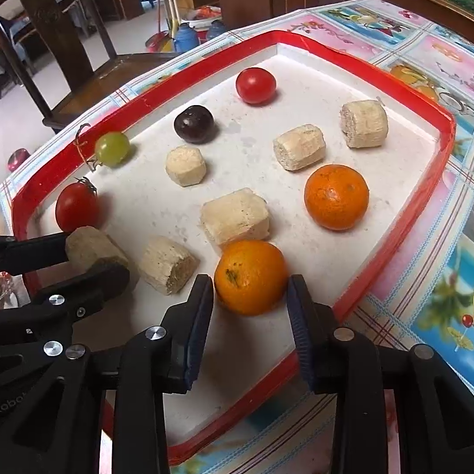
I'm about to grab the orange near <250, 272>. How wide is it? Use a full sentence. The width across the orange near <250, 272> works out to 3.0 cm.
